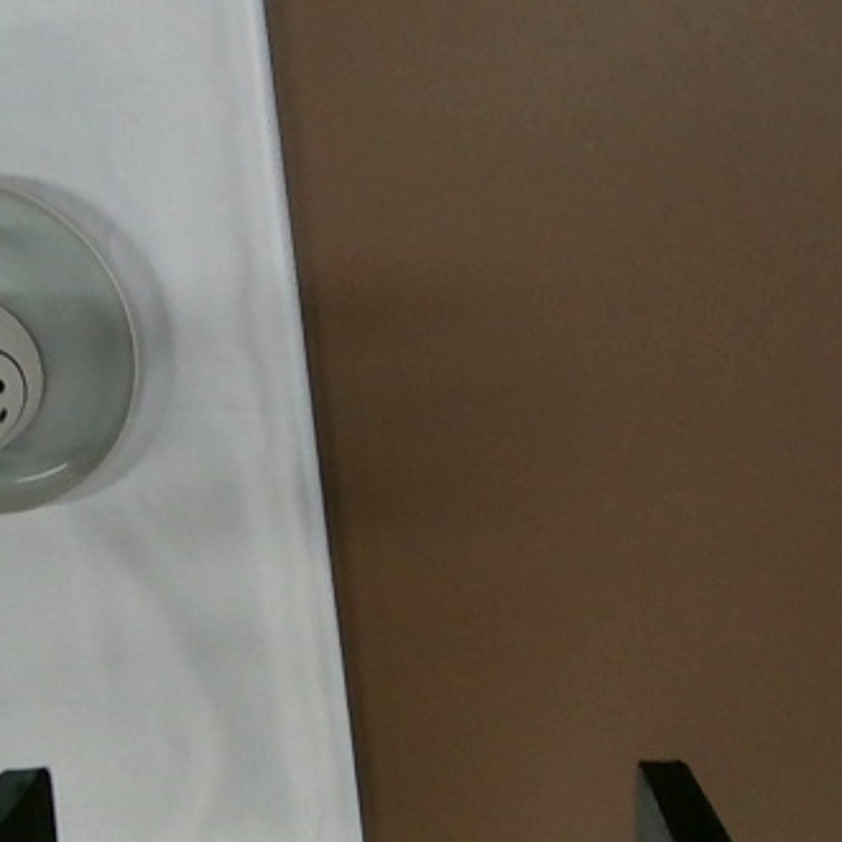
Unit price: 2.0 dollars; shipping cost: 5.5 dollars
### Q: Based on the wrist camera image, which vertical direction must the end effector shift to point directly at the gray plate at x=80, y=304?
Up

### For alignment with the gray plate at x=80, y=304, would you move the gripper left or right?
Left

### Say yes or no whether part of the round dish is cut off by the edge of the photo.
Yes, at the left edge.

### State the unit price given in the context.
2.0 dollars

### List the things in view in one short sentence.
A round translucent dish with a small pale disc in it, a white cloth, a brown surface and two dark gripper tips are in view.

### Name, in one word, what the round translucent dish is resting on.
Cloth

